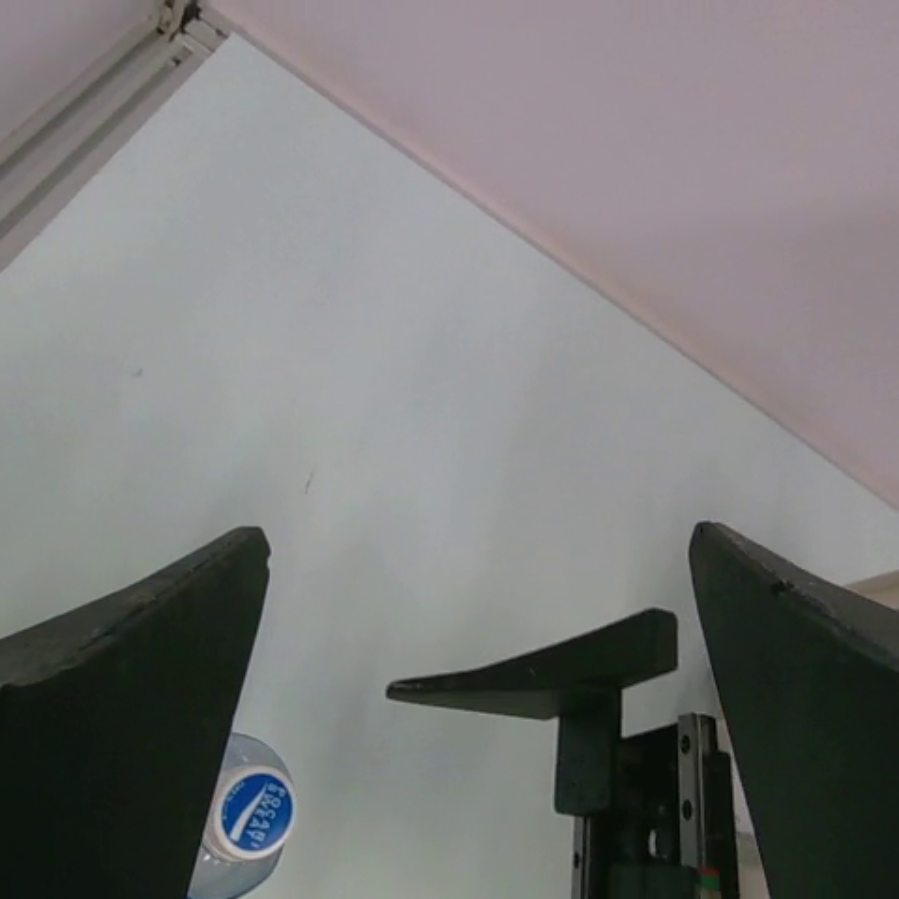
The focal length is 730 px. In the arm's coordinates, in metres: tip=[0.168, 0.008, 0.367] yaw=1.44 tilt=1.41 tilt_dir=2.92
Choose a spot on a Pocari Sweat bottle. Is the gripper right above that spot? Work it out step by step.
Pocari Sweat bottle: at (251, 815)
Where the gripper would land: (158, 744)
Error right in the image ≈ 0.006 m
Error up in the image ≈ -0.045 m
Image right, in the arm's axes = (cos(yaw), sin(yaw)) = (cos(1.44), sin(1.44)) = (0.130, 0.991)
Image up, in the arm's axes = (-sin(yaw), cos(yaw)) = (-0.991, 0.130)
Move = error right * image right + error up * image up = 0.006 * (0.130, 0.991) + (-0.045) * (-0.991, 0.130) = (0.045, 0.000) m
New position = tip + move = (0.168, 0.008) + (0.045, 0.000) = (0.213, 0.008) m
Length of the move = sqrt(0.045^2 + 0.000^2) = 0.045 m
Lined up (within 0.02 m)? 0.045 >= 0.02, so no
